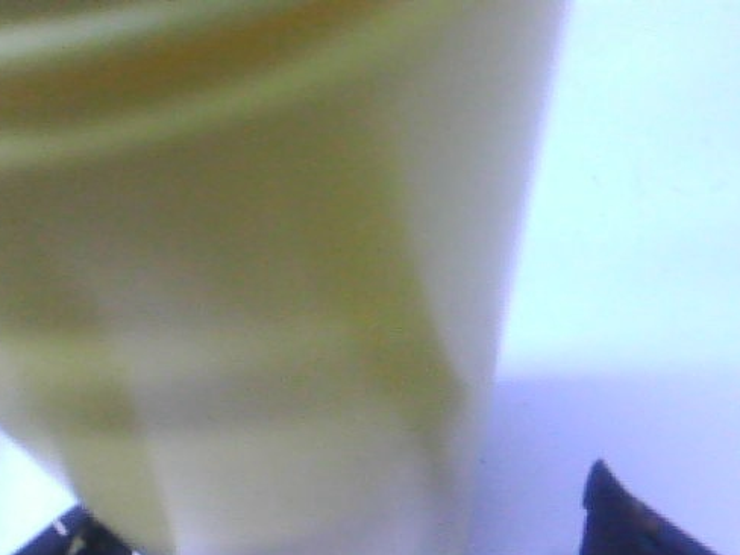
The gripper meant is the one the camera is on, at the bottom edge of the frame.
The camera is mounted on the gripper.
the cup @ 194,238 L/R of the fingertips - Left
